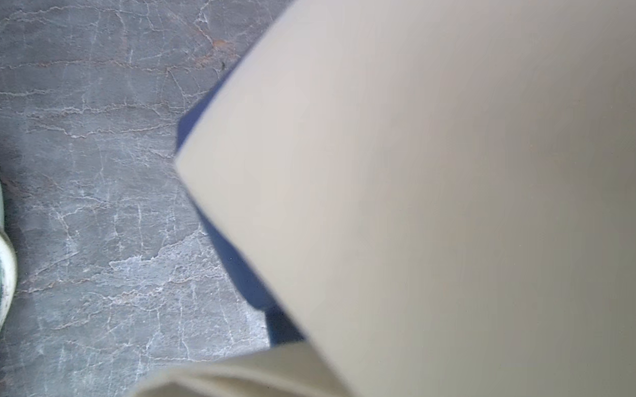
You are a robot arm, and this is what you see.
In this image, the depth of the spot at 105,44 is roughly 9.5 inches.
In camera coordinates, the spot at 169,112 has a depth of 9.7 inches.
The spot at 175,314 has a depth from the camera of 9.9 inches.
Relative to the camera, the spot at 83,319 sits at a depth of 9.6 inches.
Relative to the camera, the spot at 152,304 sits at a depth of 9.8 inches.
